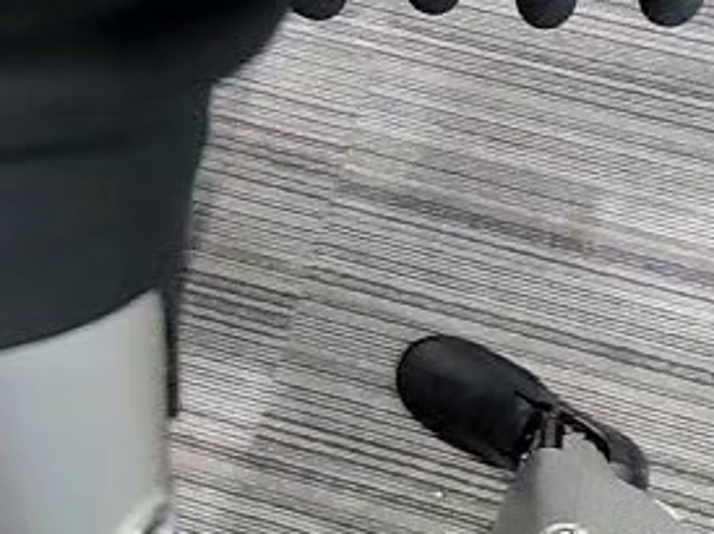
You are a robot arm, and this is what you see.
What's the camera depth reading for the spot at pixel 506,459? [metres] Digits only.
Answer:
0.553
Let me know the depth of the spot at pixel 540,418. [metres] Digits only.
Answer:
0.547
Give me the depth of the spot at pixel 410,504. [metres] Digits only.
Answer:
0.578
depth of the spot at pixel 251,446
[metres] Digits only.
Answer:
0.608
